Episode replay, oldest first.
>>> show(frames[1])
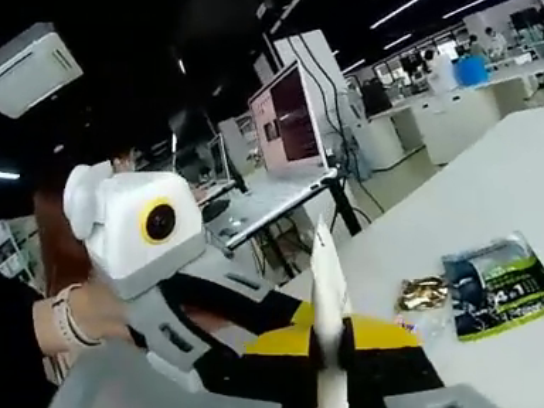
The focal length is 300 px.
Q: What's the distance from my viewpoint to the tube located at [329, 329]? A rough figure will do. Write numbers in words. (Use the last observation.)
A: eleven centimetres
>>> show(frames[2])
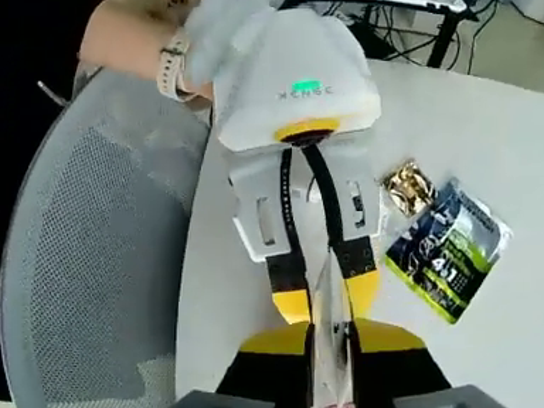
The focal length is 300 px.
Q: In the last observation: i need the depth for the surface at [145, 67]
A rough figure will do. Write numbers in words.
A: twenty-one centimetres
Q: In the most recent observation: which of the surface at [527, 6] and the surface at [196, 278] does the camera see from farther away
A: the surface at [527, 6]
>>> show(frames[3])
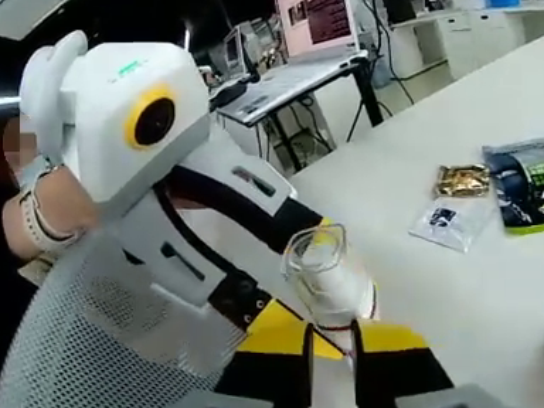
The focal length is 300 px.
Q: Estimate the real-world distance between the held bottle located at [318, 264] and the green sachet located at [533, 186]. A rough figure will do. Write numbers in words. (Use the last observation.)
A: twenty-five centimetres
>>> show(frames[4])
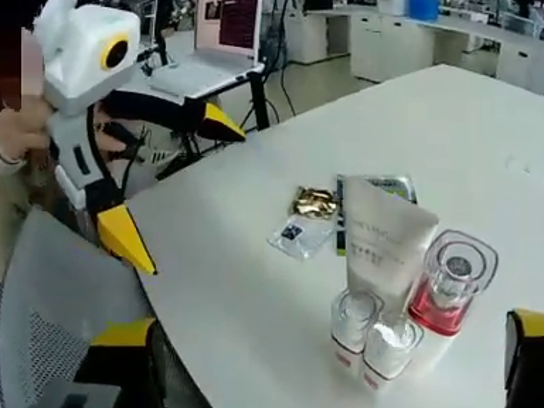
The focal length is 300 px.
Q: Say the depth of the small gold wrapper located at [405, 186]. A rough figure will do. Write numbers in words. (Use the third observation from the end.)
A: thirty-four centimetres
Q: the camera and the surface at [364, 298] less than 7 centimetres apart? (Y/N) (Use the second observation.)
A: N
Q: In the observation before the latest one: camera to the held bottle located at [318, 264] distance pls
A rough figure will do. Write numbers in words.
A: eleven centimetres
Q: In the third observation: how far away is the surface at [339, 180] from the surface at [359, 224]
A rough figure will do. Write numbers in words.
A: eleven centimetres
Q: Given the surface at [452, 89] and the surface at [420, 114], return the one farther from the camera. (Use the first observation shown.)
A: the surface at [420, 114]
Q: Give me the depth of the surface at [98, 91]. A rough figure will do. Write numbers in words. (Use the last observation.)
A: eighteen centimetres
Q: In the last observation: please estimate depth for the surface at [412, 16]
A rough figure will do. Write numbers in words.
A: two hundred eleven centimetres
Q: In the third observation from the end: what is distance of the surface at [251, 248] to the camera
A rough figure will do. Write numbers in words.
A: seventeen centimetres
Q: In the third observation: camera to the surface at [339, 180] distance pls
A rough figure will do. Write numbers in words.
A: forty-one centimetres
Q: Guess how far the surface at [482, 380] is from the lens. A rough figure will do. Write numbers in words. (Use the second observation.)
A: twenty-three centimetres
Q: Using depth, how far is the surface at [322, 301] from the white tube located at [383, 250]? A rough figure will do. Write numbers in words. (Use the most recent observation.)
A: seventeen centimetres
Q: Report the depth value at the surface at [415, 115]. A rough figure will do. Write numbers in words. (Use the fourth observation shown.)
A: sixty centimetres
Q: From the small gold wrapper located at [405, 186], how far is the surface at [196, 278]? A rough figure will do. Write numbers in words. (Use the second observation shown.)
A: twenty-seven centimetres
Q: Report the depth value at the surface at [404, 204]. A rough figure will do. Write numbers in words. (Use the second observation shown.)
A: thirty-three centimetres
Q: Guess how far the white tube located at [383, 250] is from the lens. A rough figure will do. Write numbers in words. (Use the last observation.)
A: sixteen centimetres
